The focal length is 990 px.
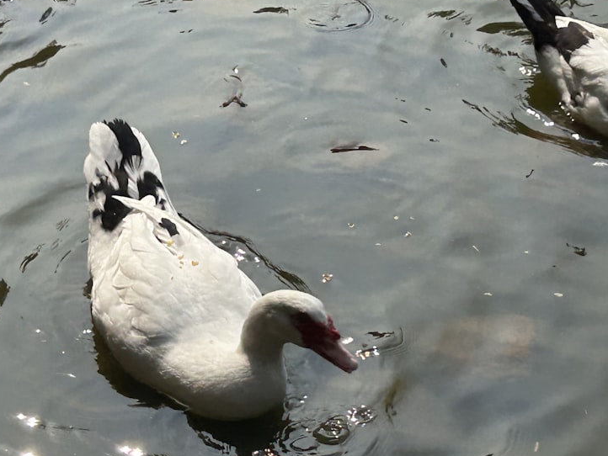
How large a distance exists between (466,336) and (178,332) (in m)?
1.52

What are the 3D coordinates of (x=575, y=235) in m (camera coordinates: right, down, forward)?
(1.59, 0.04, 5.85)

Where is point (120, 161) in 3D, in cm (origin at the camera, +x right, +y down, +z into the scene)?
(-103, -38, 554)

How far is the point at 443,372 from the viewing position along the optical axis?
493 centimetres

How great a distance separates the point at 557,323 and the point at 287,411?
5.10 feet

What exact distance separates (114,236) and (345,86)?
8.81 ft

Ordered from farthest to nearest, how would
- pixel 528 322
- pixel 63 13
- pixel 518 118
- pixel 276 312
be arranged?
pixel 63 13 → pixel 518 118 → pixel 528 322 → pixel 276 312

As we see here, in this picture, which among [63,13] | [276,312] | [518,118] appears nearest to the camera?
[276,312]

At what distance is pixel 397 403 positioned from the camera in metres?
4.74

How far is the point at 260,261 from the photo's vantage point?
566 centimetres

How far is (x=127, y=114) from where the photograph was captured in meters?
7.03

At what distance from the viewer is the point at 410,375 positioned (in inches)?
193

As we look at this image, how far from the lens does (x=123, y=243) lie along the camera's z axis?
200 inches

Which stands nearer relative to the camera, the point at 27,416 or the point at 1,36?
the point at 27,416

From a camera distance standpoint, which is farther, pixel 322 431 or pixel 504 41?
pixel 504 41

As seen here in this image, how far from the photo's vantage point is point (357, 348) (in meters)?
5.04

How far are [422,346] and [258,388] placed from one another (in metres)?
1.03

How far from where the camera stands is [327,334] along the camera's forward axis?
4325mm

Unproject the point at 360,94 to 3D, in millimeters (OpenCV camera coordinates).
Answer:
(412, -969, 7222)

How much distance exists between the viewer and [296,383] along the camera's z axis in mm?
4862

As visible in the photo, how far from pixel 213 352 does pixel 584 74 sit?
374 centimetres

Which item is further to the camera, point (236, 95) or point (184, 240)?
point (236, 95)

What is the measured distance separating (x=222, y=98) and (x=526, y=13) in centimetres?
235
